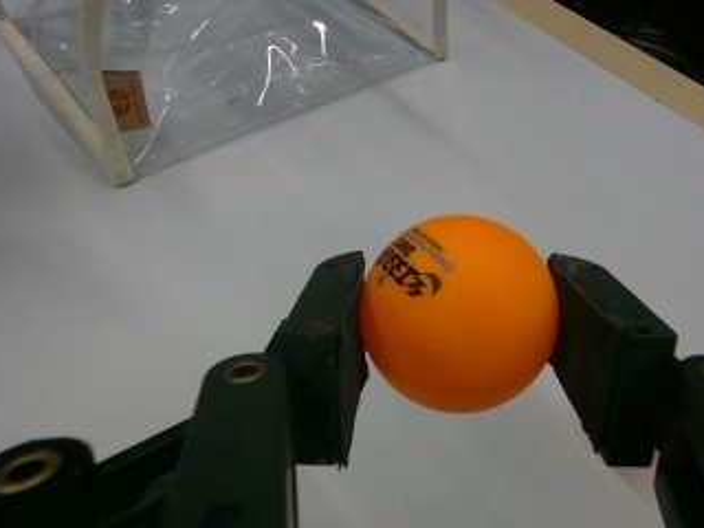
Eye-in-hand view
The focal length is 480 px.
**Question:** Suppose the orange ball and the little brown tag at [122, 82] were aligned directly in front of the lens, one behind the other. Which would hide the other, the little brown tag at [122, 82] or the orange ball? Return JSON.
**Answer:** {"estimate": "the orange ball"}

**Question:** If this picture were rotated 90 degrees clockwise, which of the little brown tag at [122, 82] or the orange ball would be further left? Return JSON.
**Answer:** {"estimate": "the orange ball"}

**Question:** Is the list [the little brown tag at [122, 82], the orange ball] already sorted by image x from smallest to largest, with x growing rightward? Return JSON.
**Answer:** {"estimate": "yes"}

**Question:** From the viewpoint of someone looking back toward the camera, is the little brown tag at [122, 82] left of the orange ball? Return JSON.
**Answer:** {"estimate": "no"}

